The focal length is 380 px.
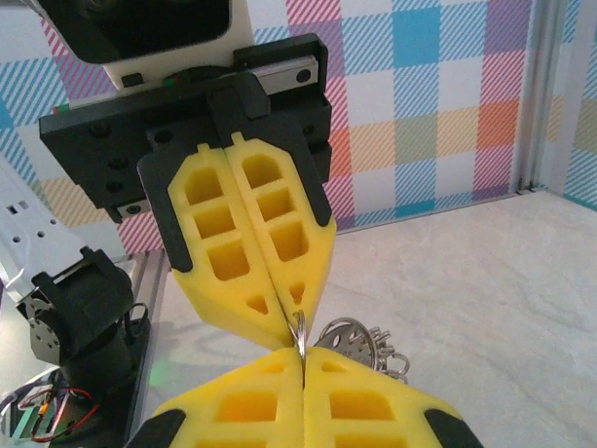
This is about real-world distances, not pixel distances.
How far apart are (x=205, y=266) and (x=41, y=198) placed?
639mm

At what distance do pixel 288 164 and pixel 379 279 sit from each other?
1.445ft

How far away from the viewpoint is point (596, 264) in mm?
501

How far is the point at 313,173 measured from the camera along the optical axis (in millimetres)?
121

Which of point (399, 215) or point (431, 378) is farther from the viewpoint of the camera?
point (399, 215)

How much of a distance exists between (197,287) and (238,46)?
9.0cm

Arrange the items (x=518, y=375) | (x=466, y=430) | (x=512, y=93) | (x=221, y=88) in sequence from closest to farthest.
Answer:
(x=466, y=430)
(x=221, y=88)
(x=518, y=375)
(x=512, y=93)

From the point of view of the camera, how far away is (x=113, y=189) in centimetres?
14.5

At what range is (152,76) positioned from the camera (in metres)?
0.140

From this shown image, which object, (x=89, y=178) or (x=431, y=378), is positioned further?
(x=431, y=378)

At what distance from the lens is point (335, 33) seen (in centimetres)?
61.7

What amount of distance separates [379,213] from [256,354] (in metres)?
0.433

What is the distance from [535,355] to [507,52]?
566 millimetres

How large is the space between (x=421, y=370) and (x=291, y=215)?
0.332m

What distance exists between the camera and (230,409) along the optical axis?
2.82 inches

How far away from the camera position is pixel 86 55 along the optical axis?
101mm

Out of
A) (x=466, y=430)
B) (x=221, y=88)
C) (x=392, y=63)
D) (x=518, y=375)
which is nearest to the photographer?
(x=466, y=430)

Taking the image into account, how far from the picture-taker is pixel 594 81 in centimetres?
63.2

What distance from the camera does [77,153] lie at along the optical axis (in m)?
0.126

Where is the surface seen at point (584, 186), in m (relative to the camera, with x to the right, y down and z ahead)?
(0.514, -0.067, 0.681)

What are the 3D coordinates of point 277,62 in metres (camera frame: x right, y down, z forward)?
(-0.008, -0.061, 0.144)

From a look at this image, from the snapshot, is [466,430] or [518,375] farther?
[518,375]

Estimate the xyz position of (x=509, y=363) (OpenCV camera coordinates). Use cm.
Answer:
(21.0, 13.9, 37.6)
